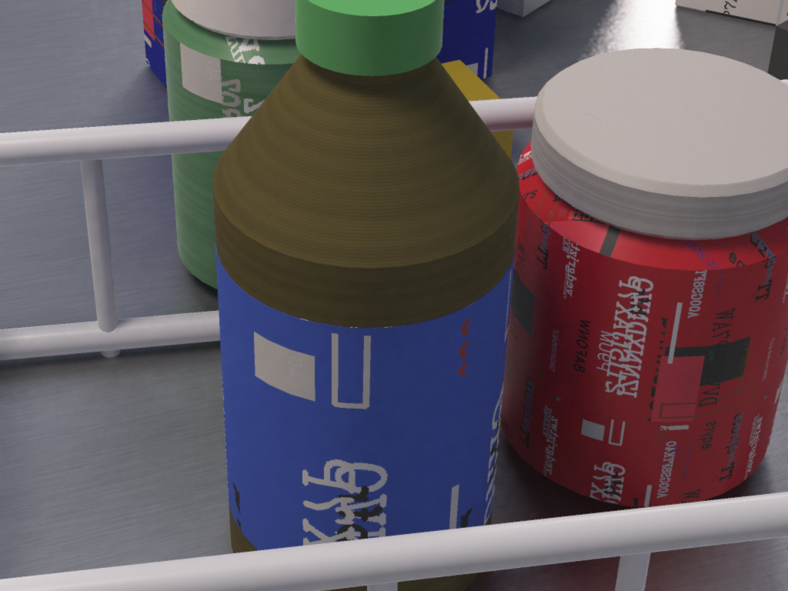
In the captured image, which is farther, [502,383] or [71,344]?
[71,344]

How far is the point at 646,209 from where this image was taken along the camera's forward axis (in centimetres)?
36.1

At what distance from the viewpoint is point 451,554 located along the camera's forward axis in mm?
302

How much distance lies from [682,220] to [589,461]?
0.08 metres

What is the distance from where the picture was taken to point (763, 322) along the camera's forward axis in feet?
1.26

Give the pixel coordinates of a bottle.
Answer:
[363,291]

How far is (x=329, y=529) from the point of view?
1.195 feet

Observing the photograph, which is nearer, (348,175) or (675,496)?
(348,175)

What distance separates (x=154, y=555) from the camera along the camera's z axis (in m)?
0.40

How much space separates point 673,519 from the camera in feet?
1.02

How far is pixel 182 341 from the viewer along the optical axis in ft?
1.52

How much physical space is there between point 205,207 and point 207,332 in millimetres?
36

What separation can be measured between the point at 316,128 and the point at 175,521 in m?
0.13

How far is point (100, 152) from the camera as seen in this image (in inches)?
16.54

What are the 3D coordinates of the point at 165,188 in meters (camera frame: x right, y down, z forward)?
(-0.076, -0.036, 0.535)

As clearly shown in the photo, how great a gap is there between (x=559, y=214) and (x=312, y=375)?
0.255 feet

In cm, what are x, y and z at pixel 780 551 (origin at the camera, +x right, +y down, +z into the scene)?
(9.9, 6.5, 40.7)

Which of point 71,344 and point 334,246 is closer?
point 334,246
